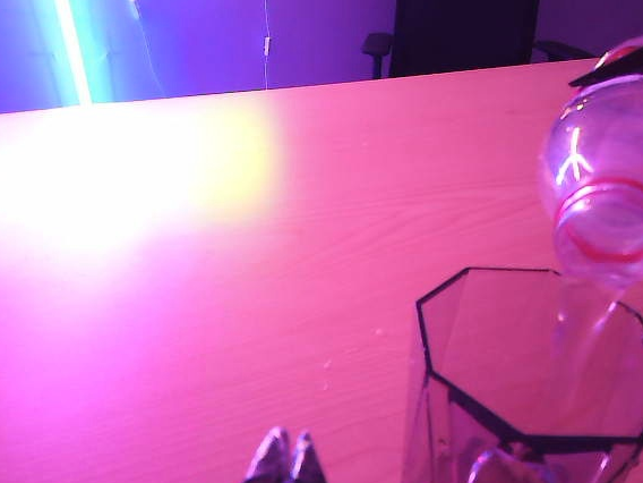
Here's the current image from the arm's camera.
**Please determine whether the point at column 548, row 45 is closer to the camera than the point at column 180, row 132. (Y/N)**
N.

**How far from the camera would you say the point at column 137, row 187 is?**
About 0.477 meters.

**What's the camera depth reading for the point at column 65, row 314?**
About 0.331 meters.

